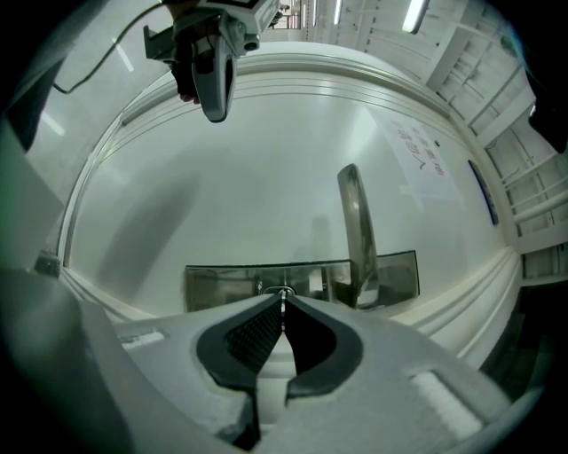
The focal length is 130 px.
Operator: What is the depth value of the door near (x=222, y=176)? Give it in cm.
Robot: about 19.6 centimeters
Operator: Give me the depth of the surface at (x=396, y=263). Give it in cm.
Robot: about 14.9 centimeters
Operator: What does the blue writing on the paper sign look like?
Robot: The writing on the sign is red or pinkish, not blue.
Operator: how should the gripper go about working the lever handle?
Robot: grip near its free end, turn gently
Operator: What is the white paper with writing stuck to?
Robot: the white door
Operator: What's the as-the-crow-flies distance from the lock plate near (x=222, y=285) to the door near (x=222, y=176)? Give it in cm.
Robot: about 16.0 centimeters
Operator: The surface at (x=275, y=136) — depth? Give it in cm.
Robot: about 22.0 centimeters
